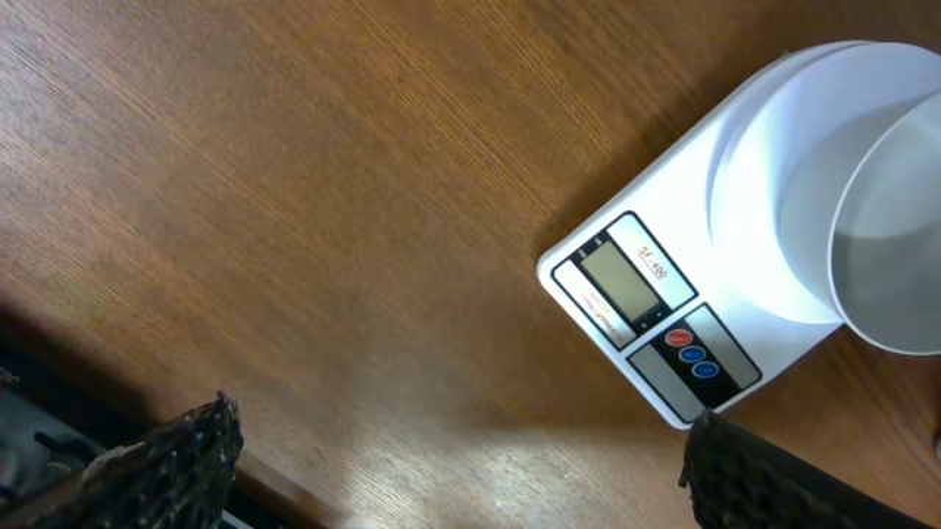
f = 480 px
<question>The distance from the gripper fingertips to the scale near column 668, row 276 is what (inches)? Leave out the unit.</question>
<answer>8.0</answer>
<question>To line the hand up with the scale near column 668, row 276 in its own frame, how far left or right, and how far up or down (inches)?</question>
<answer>right by 4.3 / down by 2.0</answer>
